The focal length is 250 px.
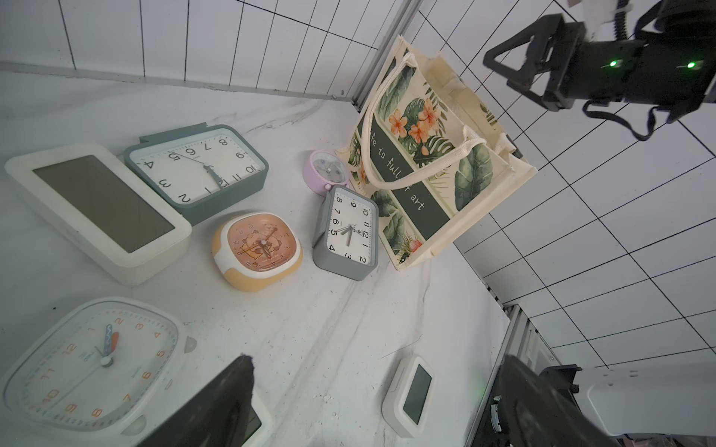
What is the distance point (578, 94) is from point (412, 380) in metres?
0.40

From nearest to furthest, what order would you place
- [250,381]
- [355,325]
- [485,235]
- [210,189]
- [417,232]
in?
[250,381] < [210,189] < [355,325] < [417,232] < [485,235]

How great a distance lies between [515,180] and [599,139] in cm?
28.4

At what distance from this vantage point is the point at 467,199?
0.36 meters

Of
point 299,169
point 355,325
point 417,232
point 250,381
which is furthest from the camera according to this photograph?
point 299,169

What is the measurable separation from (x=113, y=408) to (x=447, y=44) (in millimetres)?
781

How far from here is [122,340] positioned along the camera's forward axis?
21.3 centimetres

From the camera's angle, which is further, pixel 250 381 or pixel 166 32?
pixel 166 32

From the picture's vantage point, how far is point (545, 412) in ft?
0.23

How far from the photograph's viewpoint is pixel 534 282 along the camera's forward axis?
24.42 inches

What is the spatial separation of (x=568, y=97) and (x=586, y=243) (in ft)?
1.18

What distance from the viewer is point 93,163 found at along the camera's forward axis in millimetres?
255

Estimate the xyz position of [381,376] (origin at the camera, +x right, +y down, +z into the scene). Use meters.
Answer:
(0.015, 0.202, 0.357)

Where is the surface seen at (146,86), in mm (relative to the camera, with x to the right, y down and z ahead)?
(-344, -198, 385)

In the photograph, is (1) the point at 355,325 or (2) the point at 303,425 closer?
(2) the point at 303,425

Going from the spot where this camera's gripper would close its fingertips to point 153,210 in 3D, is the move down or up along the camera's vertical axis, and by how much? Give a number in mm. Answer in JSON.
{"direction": "up", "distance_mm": 64}

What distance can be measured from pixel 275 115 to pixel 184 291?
14.44 inches

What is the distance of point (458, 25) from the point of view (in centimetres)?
58.4

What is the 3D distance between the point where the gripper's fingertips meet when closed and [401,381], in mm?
291

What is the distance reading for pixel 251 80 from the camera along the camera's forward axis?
0.54 metres

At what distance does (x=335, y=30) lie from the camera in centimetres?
56.7

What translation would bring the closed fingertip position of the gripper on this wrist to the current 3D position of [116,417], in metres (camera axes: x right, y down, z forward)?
(-0.190, 0.085, 0.092)

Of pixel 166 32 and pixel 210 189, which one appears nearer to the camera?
pixel 210 189

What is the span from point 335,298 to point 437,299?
0.748 ft

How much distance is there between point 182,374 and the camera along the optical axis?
0.25 metres

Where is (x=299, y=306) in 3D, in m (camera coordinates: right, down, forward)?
(-0.097, 0.105, 0.344)

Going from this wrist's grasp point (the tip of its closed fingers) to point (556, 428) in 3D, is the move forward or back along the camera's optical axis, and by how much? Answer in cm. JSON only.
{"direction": "back", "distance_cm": 3.1}
